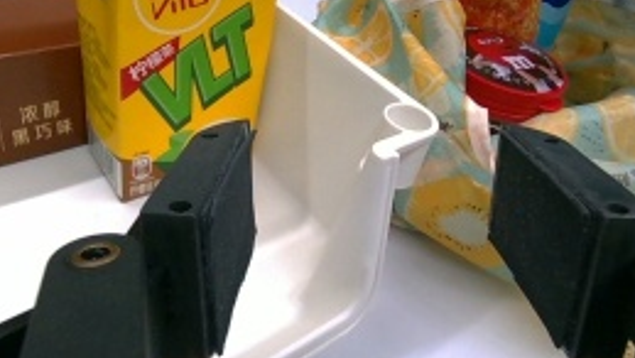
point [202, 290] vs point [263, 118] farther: point [263, 118]
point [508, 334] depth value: 0.218 m
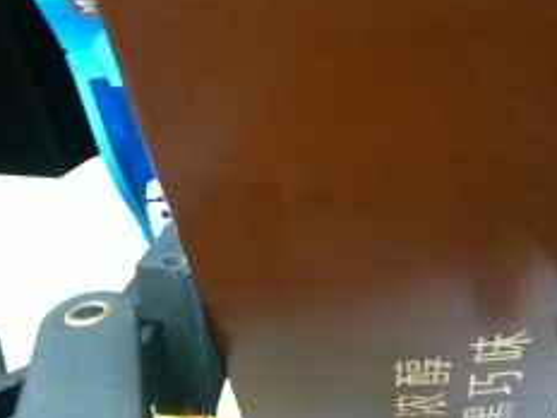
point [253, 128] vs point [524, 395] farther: point [524, 395]
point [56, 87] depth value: 1.526 m
